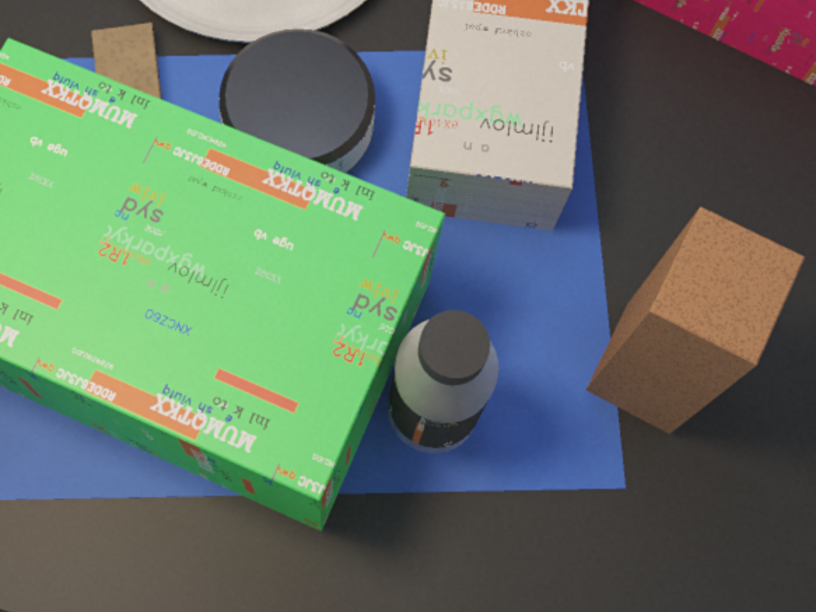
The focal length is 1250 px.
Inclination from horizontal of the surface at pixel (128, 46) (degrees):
0°
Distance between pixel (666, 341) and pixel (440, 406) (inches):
4.0in
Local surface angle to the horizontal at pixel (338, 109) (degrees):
0°
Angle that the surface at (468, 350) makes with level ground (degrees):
0°
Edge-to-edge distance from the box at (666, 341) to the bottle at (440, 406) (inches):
2.2in
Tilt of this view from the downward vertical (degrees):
17°
